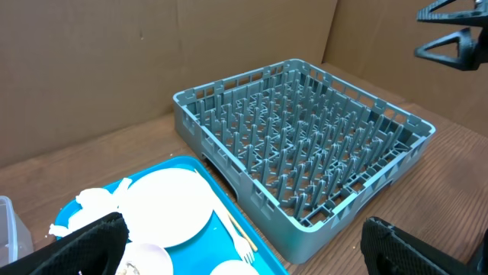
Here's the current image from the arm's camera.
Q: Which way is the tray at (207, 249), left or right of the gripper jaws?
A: left
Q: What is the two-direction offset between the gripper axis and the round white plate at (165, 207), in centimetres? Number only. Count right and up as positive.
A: (-16.1, -27.2)
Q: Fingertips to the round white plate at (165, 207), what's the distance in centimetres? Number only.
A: 44.6
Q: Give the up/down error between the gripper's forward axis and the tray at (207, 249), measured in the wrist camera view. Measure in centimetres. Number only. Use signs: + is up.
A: -30.7
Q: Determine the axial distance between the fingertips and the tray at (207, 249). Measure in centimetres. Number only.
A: 24.4
